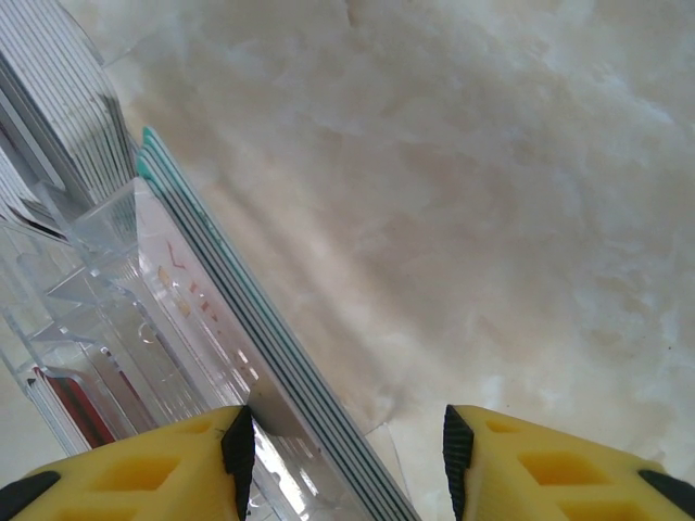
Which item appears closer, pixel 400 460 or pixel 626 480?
pixel 626 480

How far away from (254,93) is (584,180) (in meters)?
0.149

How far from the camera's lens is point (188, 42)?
188 mm

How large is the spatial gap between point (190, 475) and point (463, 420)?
0.049 m

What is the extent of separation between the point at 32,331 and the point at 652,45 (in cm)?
29.5

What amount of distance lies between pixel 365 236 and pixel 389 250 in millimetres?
12

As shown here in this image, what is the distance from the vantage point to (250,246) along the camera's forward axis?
7.23 inches

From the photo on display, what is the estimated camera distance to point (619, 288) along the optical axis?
0.182 meters

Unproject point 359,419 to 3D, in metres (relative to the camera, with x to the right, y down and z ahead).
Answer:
(0.005, 0.065, 0.180)

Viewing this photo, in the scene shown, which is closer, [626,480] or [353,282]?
[626,480]

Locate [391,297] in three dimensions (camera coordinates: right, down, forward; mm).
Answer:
(19, 14, 182)

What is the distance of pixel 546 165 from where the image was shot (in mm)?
185

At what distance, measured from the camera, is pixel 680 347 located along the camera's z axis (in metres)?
0.181

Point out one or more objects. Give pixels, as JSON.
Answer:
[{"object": "clear stand", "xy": [109, 315]}]

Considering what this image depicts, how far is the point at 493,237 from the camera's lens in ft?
0.602

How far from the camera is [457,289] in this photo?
0.182 metres

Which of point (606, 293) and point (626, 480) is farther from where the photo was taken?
point (606, 293)

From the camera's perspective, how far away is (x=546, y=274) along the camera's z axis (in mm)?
183
